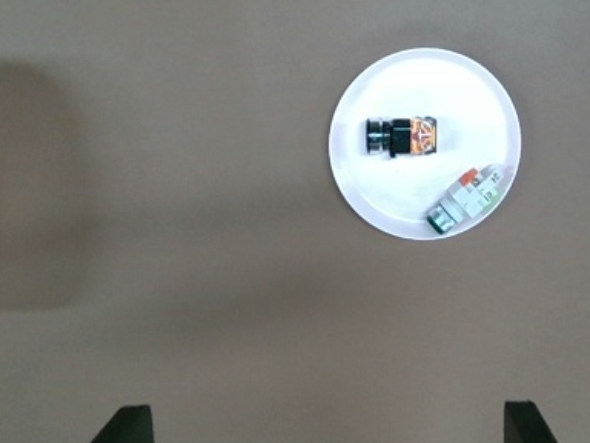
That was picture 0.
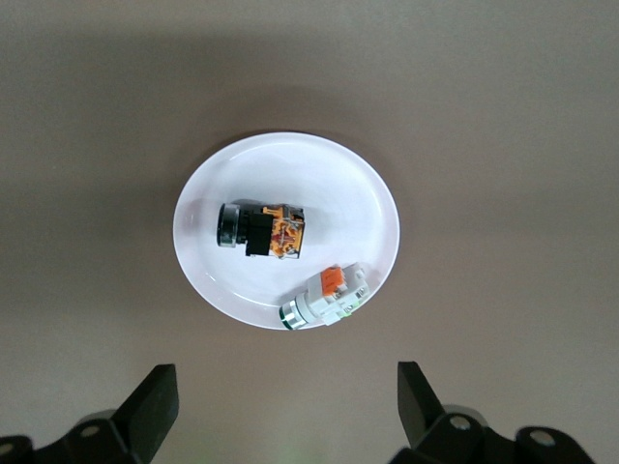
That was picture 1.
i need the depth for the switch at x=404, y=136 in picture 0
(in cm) 54.7
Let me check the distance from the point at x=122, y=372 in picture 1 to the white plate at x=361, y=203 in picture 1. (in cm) 31.2
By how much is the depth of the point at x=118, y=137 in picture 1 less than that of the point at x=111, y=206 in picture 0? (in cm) 35.4
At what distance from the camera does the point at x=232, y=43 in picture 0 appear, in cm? 58.2
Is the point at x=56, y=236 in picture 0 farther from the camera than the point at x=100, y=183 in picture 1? yep
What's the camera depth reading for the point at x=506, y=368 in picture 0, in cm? 61.3
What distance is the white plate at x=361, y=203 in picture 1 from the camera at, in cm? 31.1
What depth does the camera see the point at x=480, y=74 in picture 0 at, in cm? 54.6
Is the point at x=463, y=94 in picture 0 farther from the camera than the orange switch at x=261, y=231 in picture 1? yep
